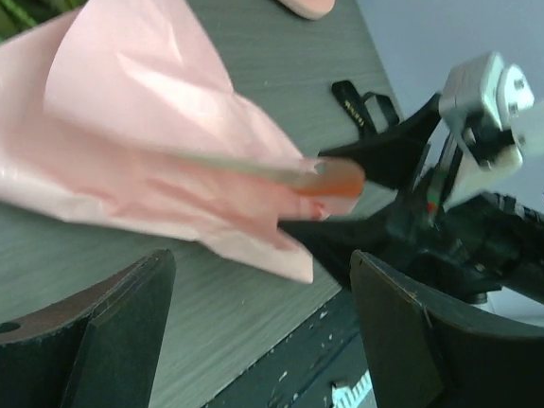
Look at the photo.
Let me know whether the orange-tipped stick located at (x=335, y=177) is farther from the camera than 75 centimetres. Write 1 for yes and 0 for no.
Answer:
0
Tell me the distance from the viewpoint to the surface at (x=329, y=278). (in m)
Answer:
0.474 metres
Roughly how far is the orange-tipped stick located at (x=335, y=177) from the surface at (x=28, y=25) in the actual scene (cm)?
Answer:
26.0 centimetres
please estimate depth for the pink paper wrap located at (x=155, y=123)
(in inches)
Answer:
10.8 inches
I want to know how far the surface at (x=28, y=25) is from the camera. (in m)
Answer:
0.266 metres
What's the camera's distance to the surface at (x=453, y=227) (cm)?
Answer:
23.3 centimetres
